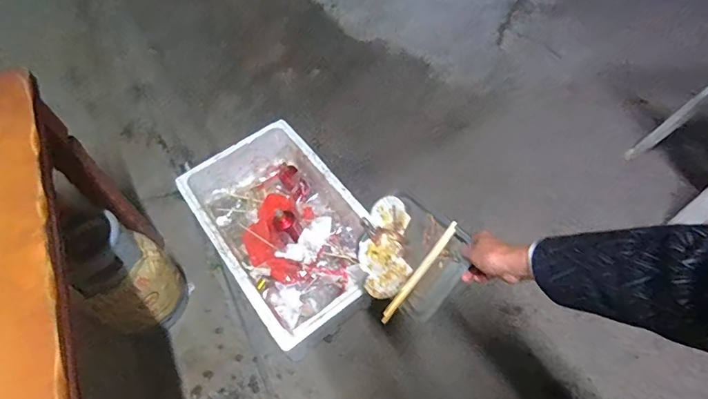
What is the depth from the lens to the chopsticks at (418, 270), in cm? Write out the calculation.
Opposite edges: (457, 223), (381, 322)
Physical size across the view: about 23.3 cm
Size in the image = sqrt((457 - 381)^2 + (322 - 223)^2) = 125 px
Focal length: about 430 px
Depth = focal length * physical size / size in the image = 430 * 23.3 / 125 = 80.2 cm
